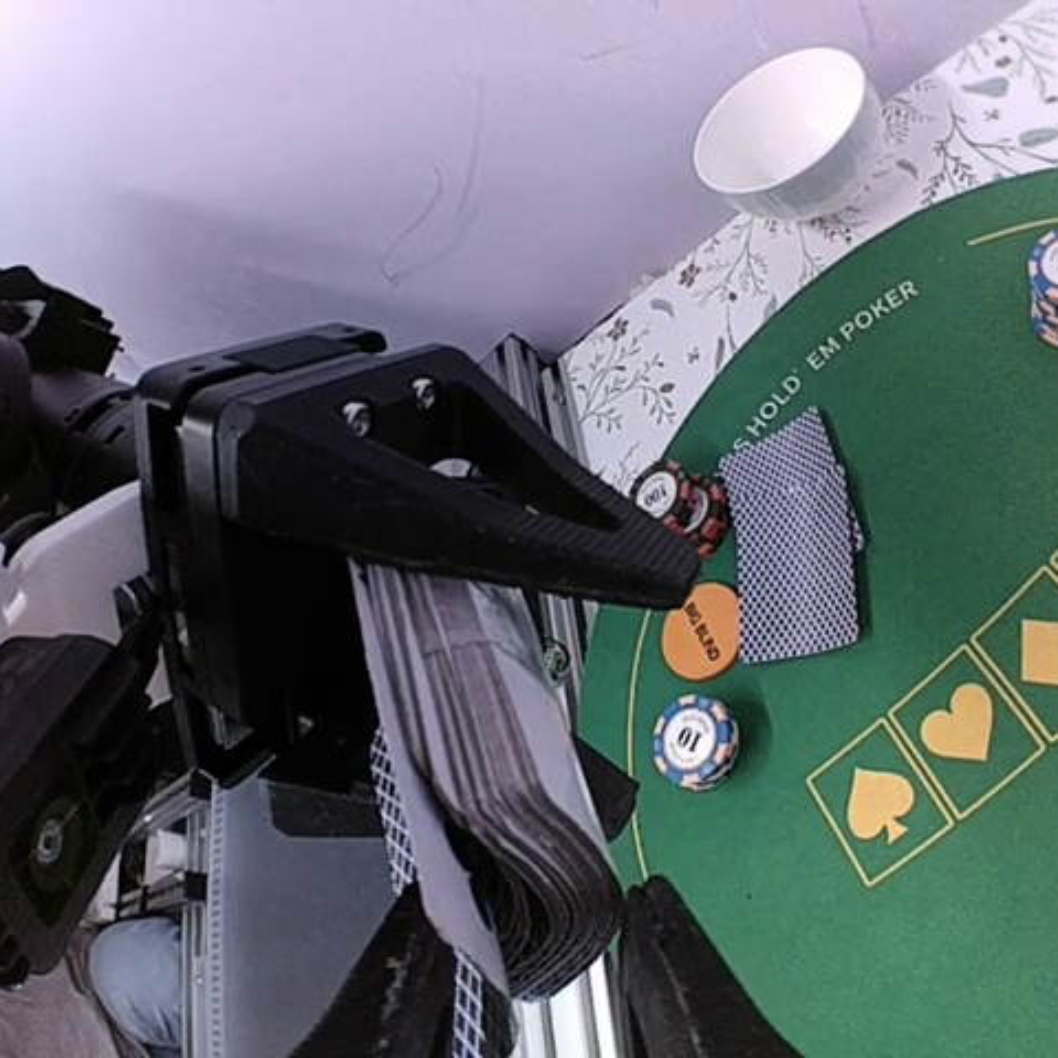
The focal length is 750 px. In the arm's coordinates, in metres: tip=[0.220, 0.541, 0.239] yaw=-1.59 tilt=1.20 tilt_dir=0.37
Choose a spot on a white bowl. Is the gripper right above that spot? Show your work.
White bowl: at (790, 144)
Where the gripper would land: (953, 897)
Offset right in the image ~ 0.053 m (measured parallel to the ground, though from here the point appears left of the landing spot)
Offset up in the image ~ 0.405 m
Image right, in the arm's axes = (cos(yaw), sin(yaw)) = (cos(-1.59), sin(-1.59)) = (-0.019, -1.000)
Image up, in the arm's axes = (-sin(yaw), cos(yaw)) = (1.000, -0.019)
Move = offset right * image right + offset up * image up = 0.053 * (-0.019, -1.000) + 0.405 * (1.000, -0.019) = (0.404, -0.061) m
Goal = tip + move = (0.220, 0.541) + (0.404, -0.061) = (0.624, 0.480) m
Distance to move = sqrt(0.404**2 + (-0.061)**2) = 0.409 m
Lined up (within 0.02 m)? 0.409 >= 0.02, so no
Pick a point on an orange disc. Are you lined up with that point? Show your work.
Orange disc: at (702, 629)
Where the gripper would land: (953, 897)
Offset right in the image ~ -0.092 m
Offset up in the image ~ 0.149 m
Image right, in the arm's axes = (cos(yaw), sin(yaw)) = (cos(-1.59), sin(-1.59)) = (-0.019, -1.000)
Image up, in the arm's axes = (-sin(yaw), cos(yaw)) = (1.000, -0.019)
Move = offset right * image right + offset up * image up = -0.092 * (-0.019, -1.000) + 0.149 * (1.000, -0.019) = (0.151, 0.089) m
Goal = tip + move = (0.220, 0.541) + (0.151, 0.089) = (0.371, 0.630) m
Distance to move = sqrt(0.151**2 + 0.089**2) = 0.175 m
Lined up (within 0.02 m)? 0.175 >= 0.02, so no
